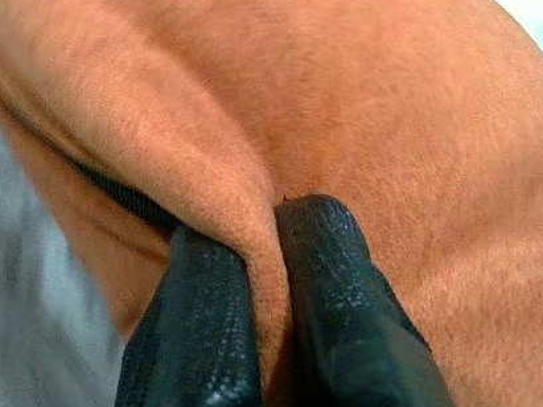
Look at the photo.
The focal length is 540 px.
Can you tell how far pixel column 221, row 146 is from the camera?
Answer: The depth is 3 inches.
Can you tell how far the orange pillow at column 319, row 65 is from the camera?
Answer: The depth is 4 inches.
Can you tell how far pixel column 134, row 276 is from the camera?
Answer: The depth is 4 inches.
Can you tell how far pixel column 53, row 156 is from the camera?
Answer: The depth is 4 inches.
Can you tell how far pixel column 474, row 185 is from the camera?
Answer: The depth is 4 inches.
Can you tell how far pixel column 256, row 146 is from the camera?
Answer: The depth is 4 inches.
